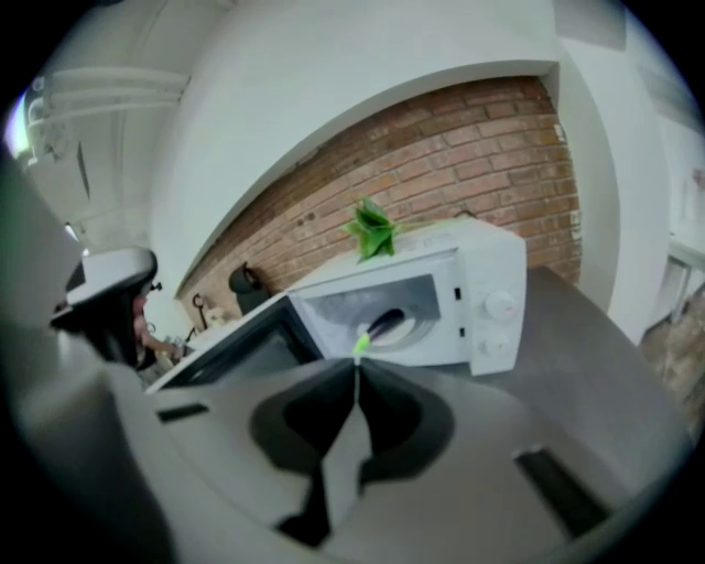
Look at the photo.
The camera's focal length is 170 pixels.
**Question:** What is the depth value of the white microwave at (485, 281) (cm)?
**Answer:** 17.8 cm

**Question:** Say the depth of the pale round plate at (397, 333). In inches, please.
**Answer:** 15.4 in

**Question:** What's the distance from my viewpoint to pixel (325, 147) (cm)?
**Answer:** 55.3 cm

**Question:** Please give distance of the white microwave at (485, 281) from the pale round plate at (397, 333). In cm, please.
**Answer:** 25.8 cm

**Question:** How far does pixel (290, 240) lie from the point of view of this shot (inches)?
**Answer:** 31.2 in

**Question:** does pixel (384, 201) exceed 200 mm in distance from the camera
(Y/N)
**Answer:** Y

